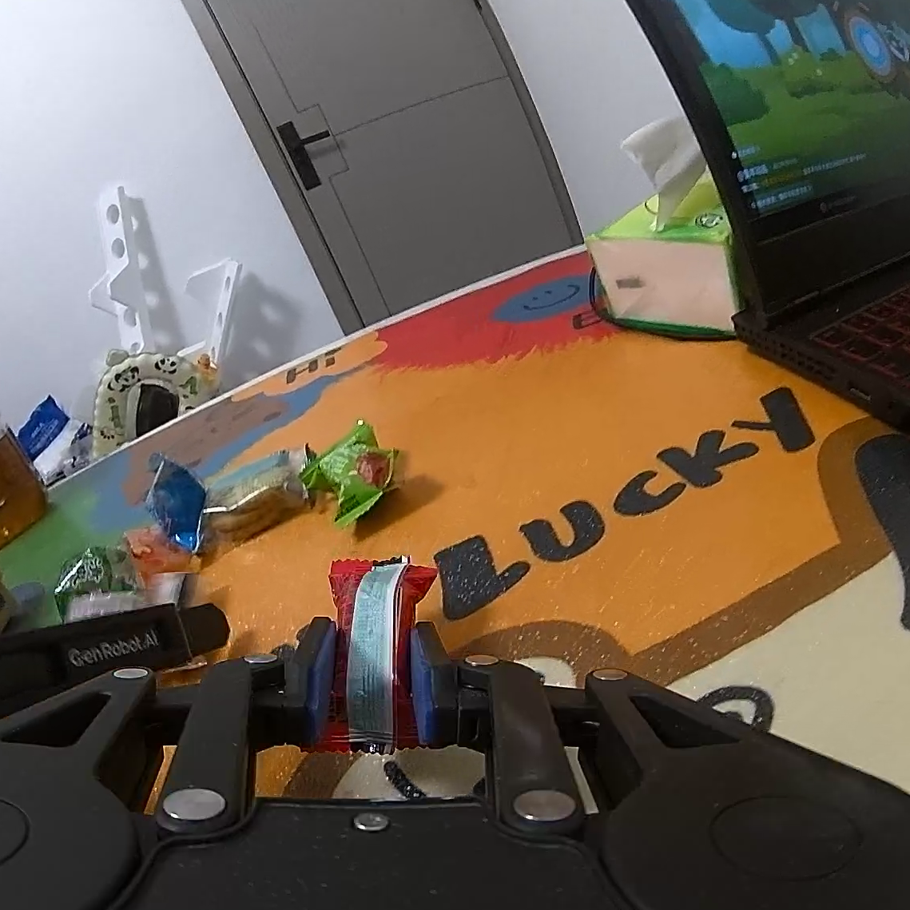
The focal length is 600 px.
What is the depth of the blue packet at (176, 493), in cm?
33.1
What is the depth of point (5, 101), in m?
1.417
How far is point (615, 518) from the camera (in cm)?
20.4
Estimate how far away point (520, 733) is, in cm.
7.4
